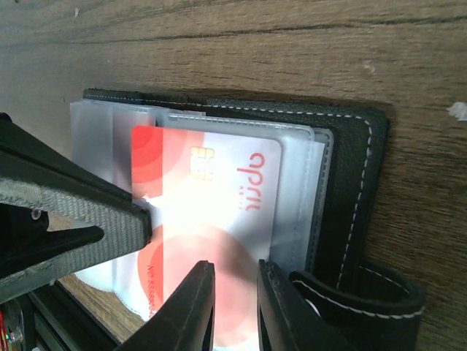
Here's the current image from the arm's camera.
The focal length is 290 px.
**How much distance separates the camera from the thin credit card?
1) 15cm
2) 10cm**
2

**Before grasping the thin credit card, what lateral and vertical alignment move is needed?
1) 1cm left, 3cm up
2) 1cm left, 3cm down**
1

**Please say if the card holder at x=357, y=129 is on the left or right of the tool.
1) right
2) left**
1

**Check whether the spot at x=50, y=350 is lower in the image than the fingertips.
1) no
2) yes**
2

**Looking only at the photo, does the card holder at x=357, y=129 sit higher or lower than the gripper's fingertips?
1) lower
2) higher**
2

